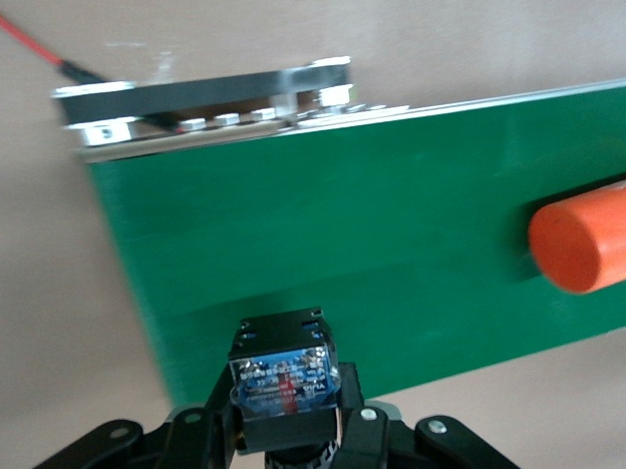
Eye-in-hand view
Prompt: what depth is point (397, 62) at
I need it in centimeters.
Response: Around 22.7 cm

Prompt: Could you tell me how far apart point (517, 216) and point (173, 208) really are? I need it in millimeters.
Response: Around 166 mm

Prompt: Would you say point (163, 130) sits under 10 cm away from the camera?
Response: No

